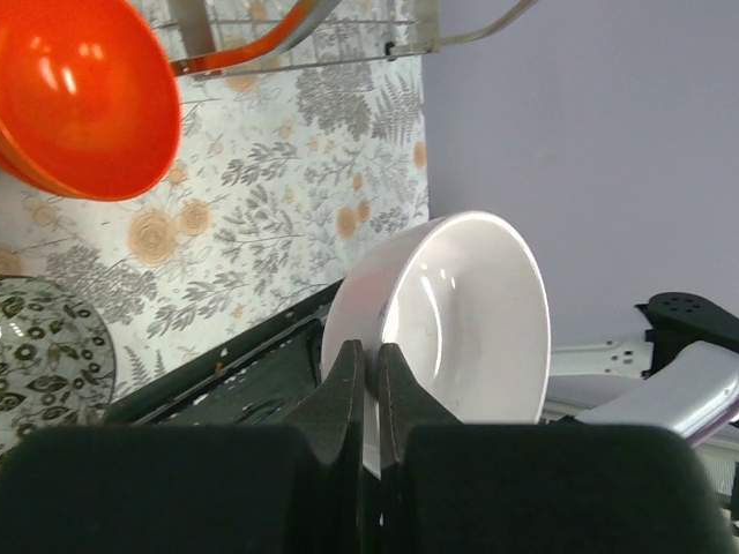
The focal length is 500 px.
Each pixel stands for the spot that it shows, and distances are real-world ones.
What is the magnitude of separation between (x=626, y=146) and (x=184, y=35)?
60.6cm

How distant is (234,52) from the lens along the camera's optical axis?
11.45 inches

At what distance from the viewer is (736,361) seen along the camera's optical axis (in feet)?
1.410

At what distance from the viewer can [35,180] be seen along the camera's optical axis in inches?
9.53

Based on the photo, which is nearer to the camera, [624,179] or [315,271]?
[315,271]

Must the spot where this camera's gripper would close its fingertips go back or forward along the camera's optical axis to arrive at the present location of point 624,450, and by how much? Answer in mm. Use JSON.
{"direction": "back", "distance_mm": 116}

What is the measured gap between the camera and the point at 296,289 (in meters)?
0.529

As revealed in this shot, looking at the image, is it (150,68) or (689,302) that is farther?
(689,302)

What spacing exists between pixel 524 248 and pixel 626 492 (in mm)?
163

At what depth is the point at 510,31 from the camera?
0.714 metres

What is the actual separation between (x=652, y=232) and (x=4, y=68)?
752 millimetres

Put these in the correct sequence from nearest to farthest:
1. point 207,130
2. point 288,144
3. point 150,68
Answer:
point 150,68 < point 207,130 < point 288,144

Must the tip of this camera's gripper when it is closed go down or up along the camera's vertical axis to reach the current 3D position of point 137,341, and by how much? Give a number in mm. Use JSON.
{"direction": "down", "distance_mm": 28}

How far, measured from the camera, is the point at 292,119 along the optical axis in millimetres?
501

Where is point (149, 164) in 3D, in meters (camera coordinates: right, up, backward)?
(-0.129, 0.066, -0.295)

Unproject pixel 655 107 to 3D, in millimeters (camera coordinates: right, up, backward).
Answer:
(386, 228, -656)

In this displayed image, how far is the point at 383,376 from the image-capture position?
0.360ft

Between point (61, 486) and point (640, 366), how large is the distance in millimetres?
569

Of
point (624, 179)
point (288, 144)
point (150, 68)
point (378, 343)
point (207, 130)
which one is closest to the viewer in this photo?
point (378, 343)

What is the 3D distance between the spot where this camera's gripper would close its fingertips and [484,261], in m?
0.071

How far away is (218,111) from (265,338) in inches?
8.53

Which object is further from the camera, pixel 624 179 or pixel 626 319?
pixel 624 179

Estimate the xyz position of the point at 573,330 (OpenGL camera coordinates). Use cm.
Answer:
(22.2, -5.9, -53.3)

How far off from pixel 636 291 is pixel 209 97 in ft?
2.159

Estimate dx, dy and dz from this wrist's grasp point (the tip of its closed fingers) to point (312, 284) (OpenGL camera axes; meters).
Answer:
(-0.065, 0.012, -0.405)

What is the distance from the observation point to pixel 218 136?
424 mm

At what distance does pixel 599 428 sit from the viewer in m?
0.033
